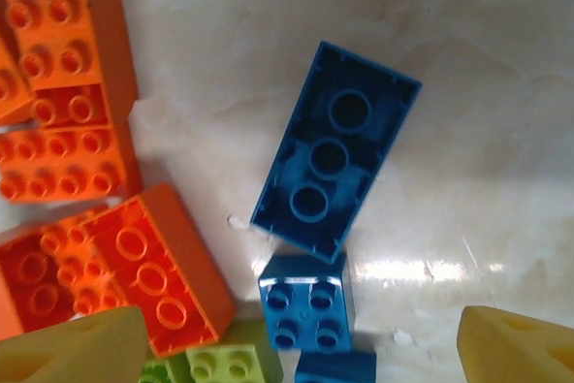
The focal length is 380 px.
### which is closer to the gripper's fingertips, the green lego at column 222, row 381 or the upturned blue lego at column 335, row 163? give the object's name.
upturned blue lego

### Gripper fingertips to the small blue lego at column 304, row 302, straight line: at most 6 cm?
yes

